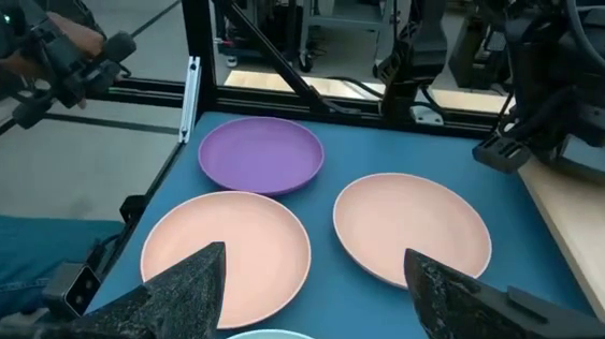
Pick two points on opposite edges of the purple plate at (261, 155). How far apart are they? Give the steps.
Physical span ~ 19.2 cm
Edges: (201, 145), (321, 164)
Span in pixels = sqrt((321 - 201)**2 + (164 - 145)**2) = 121 px
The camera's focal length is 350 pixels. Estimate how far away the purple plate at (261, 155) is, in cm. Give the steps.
Distance from the camera = focal length * physical span / span in pixels = 350 * 19.2 / 121 = 55.5 cm
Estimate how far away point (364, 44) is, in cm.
301.9
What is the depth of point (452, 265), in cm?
40.9
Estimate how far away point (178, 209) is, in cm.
44.7
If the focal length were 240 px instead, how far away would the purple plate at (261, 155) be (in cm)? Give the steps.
Distance from the camera = focal length * physical span / span in pixels = 240 * 19.2 / 121 = 38.1 cm
